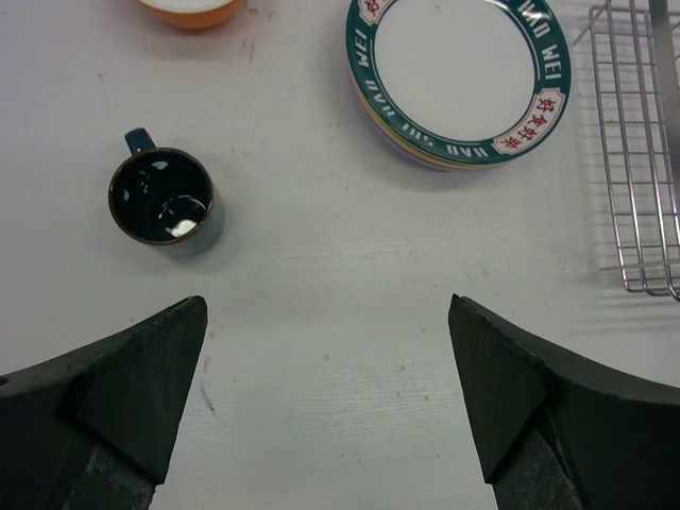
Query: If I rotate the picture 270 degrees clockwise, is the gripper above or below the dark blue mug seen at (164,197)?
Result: Above.
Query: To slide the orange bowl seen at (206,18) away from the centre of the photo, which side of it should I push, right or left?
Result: Right.
